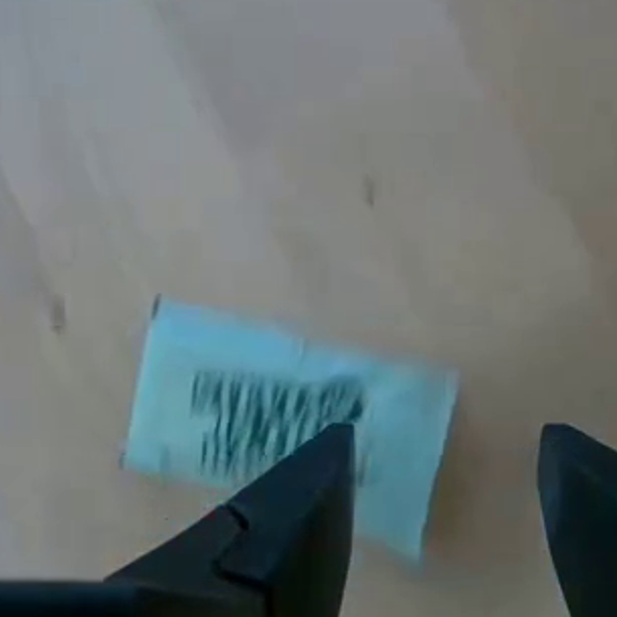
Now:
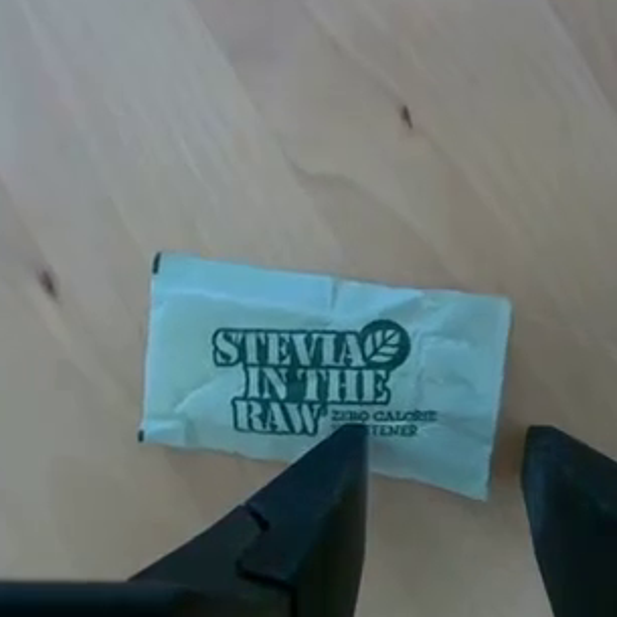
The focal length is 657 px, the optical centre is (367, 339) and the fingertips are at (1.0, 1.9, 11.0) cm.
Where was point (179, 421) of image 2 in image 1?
[156, 450]
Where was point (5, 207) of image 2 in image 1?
[29, 247]
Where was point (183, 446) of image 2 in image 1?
[156, 473]
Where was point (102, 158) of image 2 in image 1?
[115, 211]
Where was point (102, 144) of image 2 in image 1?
[117, 199]
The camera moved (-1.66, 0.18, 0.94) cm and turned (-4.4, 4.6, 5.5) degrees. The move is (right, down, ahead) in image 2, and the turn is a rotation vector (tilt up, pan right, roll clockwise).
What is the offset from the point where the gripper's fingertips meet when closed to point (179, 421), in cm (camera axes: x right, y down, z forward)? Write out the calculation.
In image 1: (156, 450)
Lens distortion: small
Without the rotation = (156, 450) rotated by (4.4, -4.6, -5.5) degrees = (109, 424)
Parallax in x = 109 - 179 = -70 px
Pixels from centre = 109 - 367 = -258 px
Depth = (focal length * move right - pixels from centre * move ahead) / parallax = (657 * (-1.66) - (-258) * 0.94) / (-70) = (-1090.62 - (-242.52)) / (-70) = -848.1 / (-70) = 12.1 cm
Right of the camera = (x - centre x) * depth / focal length = (179 - 367) * 12.1 / 657 = -3.5 cm
Down from the camera = (y - centre y) * depth / focal length = (421 - 339) * 12.1 / 657 = 1.5 cm
Offset = (right, down, depth) - fingertips = (-3.5, 1.5, 12.1) - (1.0, 1.9, 11.0) = (-4.5, -0.4, 1.1) cm
Would closing now pinch that exact spot? maybe
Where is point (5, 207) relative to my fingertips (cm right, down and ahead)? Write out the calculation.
In image 1: (29, 247)
Lens distortion: small
Without the rotation = (29, 247) rotated by (4.4, -4.6, -5.5) degrees = (-56, 227)
Parallax in x = -56 - 5 = -61 px
Pixels from centre = -56 - 367 = -423 px
Depth = (focal length * move right - pixels from centre * move ahead) / parallax = (657 * (-1.66) - (-423) * 0.94) / (-61) = (-1090.62 - (-397.62)) / (-61) = -693 / (-61) = 11.4 cm
Right of the camera = (x - centre x) * depth / focal length = (5 - 367) * 11.4 / 657 = -6.3 cm
Down from the camera = (y - centre y) * depth / focal length = (207 - 339) * 11.4 / 657 = -2.3 cm
Offset = (right, down, depth) - fingertips = (-6.3, -2.3, 11.4) - (1.0, 1.9, 11.0) = (-7.3, -4.2, 0.4) cm
Would closing now pinch that exact spot? no
